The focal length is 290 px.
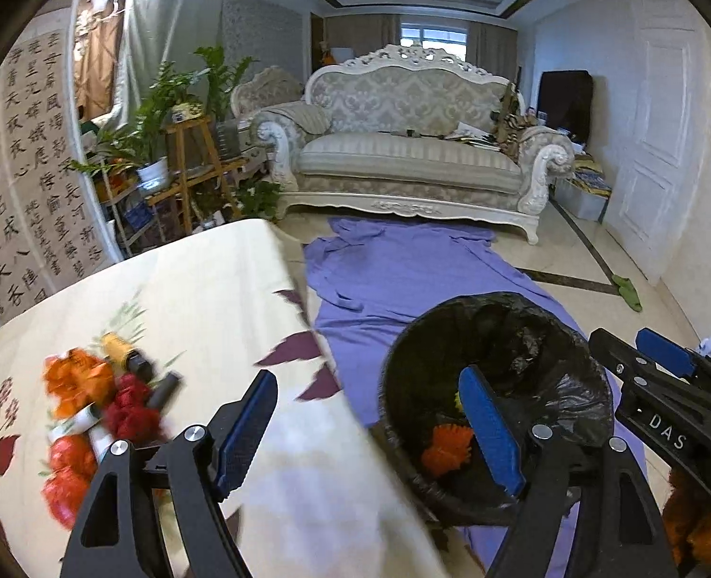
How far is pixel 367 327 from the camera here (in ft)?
3.451

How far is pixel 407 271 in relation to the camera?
129.1 cm

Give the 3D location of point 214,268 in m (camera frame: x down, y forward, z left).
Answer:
(-0.024, 0.300, 0.159)

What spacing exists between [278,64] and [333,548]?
4472mm

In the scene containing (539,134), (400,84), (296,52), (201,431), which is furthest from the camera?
(296,52)

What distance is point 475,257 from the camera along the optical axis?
1.382 metres

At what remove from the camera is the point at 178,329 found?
0.228m

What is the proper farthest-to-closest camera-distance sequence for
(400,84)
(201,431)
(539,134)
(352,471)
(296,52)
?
(296,52), (400,84), (539,134), (352,471), (201,431)

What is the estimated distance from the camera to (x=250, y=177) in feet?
8.001

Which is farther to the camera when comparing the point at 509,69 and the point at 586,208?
the point at 509,69

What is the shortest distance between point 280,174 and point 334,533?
1754mm

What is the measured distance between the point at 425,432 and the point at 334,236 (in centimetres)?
135.0

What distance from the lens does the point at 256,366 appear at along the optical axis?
0.198 meters

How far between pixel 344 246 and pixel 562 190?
2.099m

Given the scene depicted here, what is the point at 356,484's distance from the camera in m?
0.133

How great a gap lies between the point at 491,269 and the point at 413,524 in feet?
4.476

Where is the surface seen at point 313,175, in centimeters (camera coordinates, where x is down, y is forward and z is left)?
(-65.5, 158.3, 24.8)

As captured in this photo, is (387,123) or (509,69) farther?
(509,69)

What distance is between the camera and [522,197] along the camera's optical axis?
1382 mm

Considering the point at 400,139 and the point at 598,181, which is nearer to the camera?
the point at 400,139

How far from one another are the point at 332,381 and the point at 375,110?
6.861ft

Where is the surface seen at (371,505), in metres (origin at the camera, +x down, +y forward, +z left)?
(0.115, 0.124, -0.008)

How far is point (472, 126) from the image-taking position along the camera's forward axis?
1696 mm
